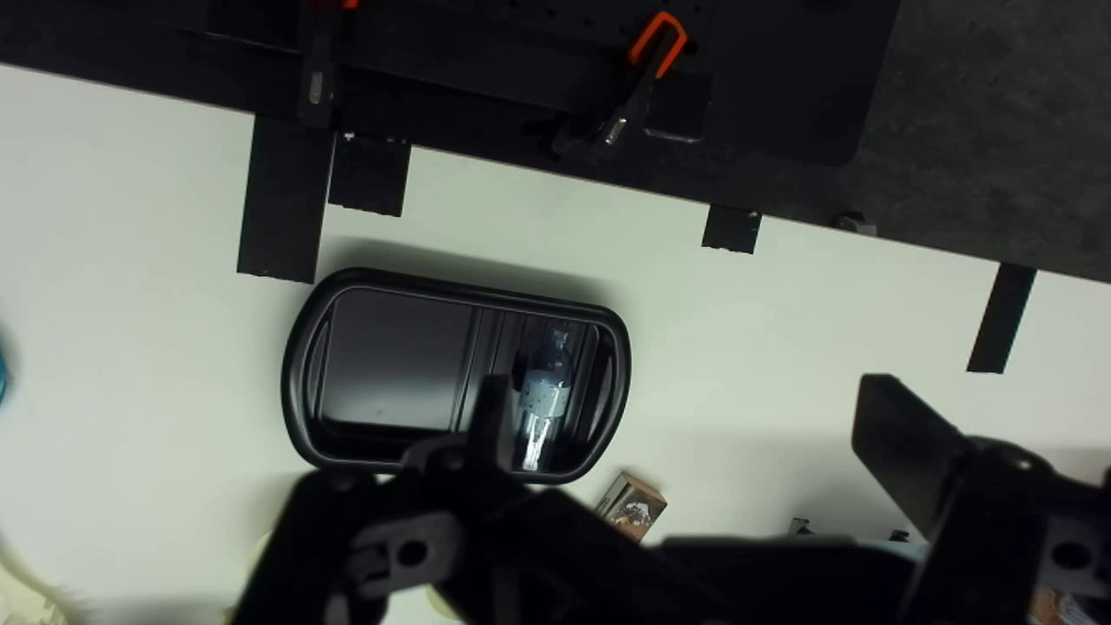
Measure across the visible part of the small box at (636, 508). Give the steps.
Real span: about 4.6 cm
Opposite edges: (608, 489), (654, 521)
Apparent span = sqrt((654 - 608)^2 + (521 - 489)^2) = 56 px
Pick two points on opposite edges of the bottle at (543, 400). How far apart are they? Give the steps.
Real span: about 12.0 cm
Opposite edges: (529, 471), (559, 322)
Apparent span = sqrt((559 - 529)^2 + (471 - 322)^2) = 152 px
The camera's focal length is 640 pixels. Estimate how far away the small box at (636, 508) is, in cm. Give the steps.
Distance = focal length * real span / apparent span = 640 * 4.6 / 56 = 52.6 cm
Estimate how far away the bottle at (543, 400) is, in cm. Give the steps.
Distance = focal length * real span / apparent span = 640 * 12.0 / 152 = 50.5 cm
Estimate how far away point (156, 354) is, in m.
0.434
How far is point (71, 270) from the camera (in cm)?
40.5
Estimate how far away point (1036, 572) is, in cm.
8.3
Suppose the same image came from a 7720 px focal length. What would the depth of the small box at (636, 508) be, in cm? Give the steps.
Distance = focal length * real span / apparent span = 7720 * 4.6 / 56 = 634.1 cm
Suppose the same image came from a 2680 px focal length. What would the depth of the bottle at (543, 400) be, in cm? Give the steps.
Distance = focal length * real span / apparent span = 2680 * 12.0 / 152 = 211.6 cm
